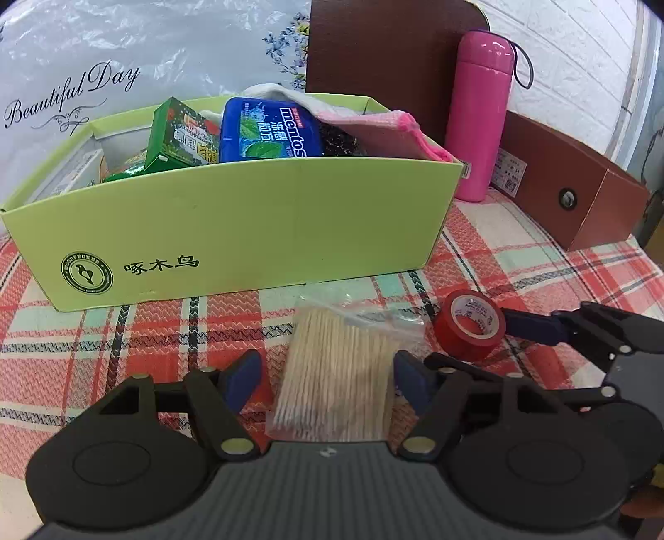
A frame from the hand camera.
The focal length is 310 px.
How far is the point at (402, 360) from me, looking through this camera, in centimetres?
12.7 cm
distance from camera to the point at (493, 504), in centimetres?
3.9 cm
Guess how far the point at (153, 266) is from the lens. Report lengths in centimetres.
15.6 cm
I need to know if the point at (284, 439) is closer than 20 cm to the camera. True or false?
true
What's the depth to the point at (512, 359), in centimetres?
17.8 cm
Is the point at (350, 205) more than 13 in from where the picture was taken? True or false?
false
